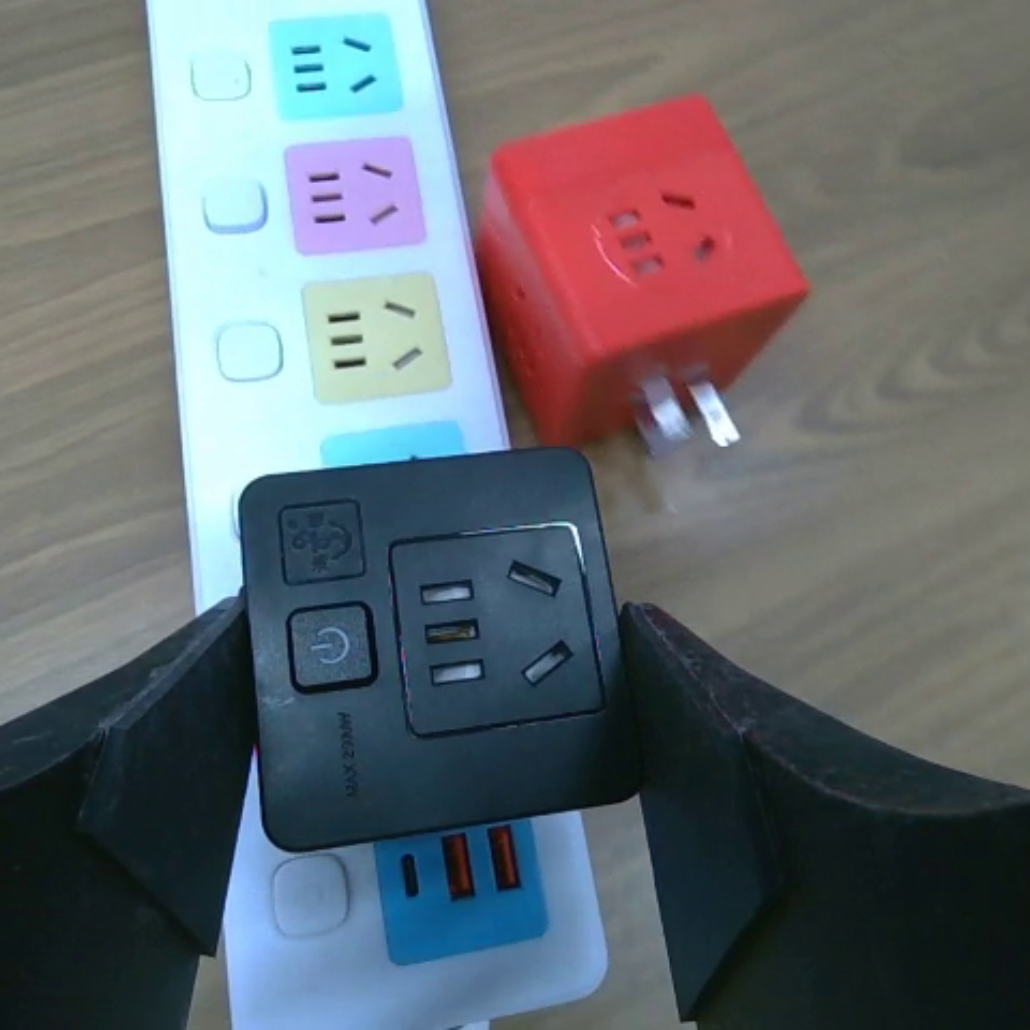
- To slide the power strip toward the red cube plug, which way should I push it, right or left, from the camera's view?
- Right
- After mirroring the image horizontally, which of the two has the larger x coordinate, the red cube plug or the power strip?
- The power strip
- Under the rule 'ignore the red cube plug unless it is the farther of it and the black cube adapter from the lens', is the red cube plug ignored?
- No
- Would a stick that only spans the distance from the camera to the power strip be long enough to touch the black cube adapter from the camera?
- Yes
